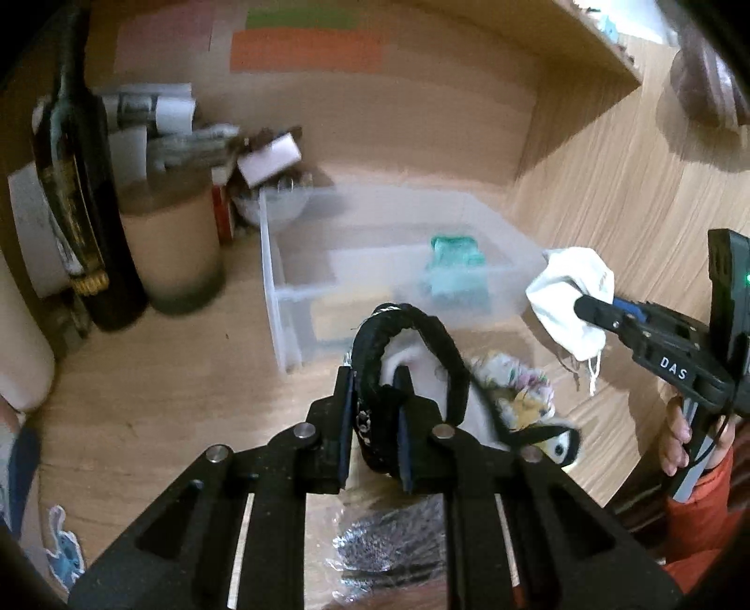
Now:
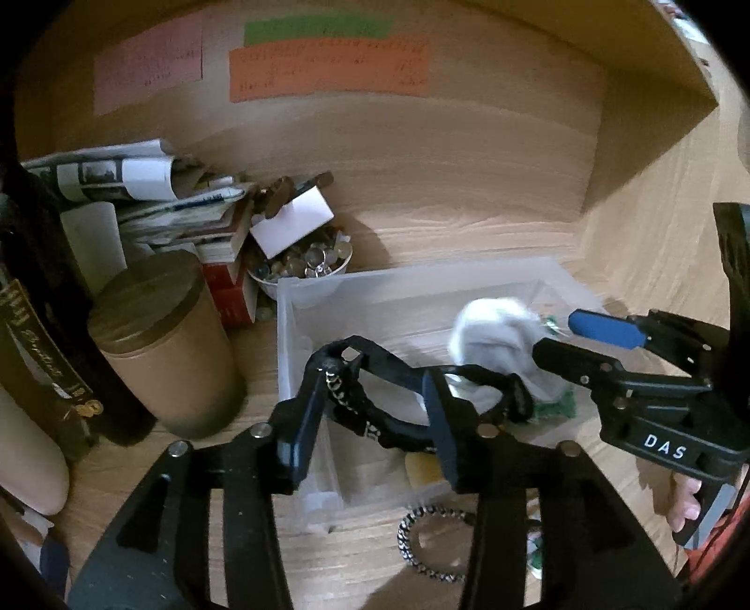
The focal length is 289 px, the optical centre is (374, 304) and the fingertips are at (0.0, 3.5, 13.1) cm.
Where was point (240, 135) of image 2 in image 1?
[233, 98]
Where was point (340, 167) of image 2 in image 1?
[308, 126]
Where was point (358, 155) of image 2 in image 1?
[324, 118]
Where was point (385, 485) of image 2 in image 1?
[333, 332]
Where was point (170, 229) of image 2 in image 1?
[182, 154]
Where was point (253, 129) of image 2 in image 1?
[244, 94]
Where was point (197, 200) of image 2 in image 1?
[204, 135]
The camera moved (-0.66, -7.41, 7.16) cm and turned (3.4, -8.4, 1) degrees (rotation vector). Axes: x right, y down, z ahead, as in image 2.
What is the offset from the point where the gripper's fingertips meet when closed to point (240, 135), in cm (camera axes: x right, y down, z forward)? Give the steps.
Same point in image 1: (233, 98)
Lens distortion: too large to triangulate
Depth: about 23.2 cm
Right of the camera: about -13.6 cm
Down from the camera: about -17.0 cm
Offset = (right, down, depth) - fingertips = (-13.6, -17.0, 23.2) - (0.0, 3.5, 13.1) = (-13.6, -20.5, 10.1) cm
If I closed now, would that point be between the fingertips? no
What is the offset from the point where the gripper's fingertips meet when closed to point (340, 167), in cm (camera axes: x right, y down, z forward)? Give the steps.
Same point in image 1: (308, 126)
Lens distortion: too large to triangulate
Depth: about 28.3 cm
Right of the camera: about -3.7 cm
Down from the camera: about -14.6 cm
Offset = (right, down, depth) - fingertips = (-3.7, -14.6, 28.3) - (0.0, 3.5, 13.1) = (-3.7, -18.1, 15.2) cm
If I closed now, would that point be between the fingertips? no
